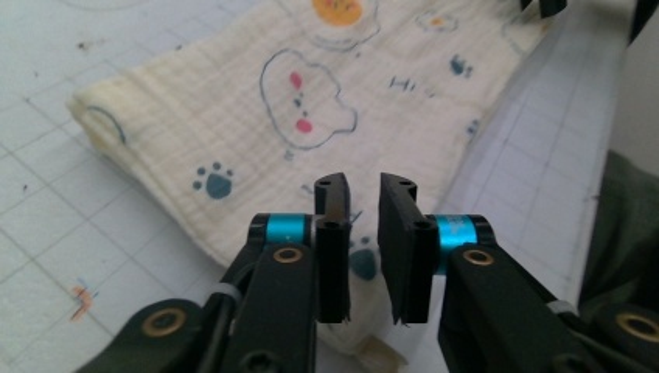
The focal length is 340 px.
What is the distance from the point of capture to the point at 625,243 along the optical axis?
261mm

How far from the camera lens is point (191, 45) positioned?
159mm

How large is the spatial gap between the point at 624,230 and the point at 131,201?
33.9 centimetres

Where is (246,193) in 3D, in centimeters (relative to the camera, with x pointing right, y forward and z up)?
(-3.5, 14.1, -0.3)

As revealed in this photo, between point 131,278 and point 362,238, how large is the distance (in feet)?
0.266

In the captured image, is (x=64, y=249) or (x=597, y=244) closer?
(x=64, y=249)

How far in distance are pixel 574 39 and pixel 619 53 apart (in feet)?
0.119

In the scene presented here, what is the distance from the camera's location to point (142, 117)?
0.134 metres

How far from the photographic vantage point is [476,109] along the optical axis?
0.196 meters

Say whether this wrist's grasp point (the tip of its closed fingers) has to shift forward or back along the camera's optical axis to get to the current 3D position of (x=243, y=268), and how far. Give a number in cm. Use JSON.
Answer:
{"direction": "back", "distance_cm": 3.9}

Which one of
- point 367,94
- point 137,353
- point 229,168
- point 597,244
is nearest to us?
point 137,353

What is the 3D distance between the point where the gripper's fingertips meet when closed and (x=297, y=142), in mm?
61

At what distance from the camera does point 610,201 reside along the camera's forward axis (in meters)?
0.272

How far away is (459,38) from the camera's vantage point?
234mm

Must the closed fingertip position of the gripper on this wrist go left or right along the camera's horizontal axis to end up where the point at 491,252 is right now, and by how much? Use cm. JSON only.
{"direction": "right", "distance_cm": 2.3}

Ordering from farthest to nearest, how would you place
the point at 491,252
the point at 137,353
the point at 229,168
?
1. the point at 229,168
2. the point at 491,252
3. the point at 137,353

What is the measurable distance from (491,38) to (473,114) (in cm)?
8.6

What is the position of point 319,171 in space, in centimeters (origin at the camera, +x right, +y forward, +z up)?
(-0.5, 15.4, 0.7)

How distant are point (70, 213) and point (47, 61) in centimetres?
9.3

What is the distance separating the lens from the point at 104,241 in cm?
12.1

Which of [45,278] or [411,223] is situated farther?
[45,278]

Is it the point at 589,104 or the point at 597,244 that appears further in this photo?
the point at 597,244

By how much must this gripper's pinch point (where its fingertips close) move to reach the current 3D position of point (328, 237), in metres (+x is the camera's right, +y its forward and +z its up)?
(-0.010, -0.039, -0.004)

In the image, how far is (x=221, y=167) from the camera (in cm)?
14.3

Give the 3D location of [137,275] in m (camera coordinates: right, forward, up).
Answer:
(-0.067, 0.117, -0.031)

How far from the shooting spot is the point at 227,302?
0.063m

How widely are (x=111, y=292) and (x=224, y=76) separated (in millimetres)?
103
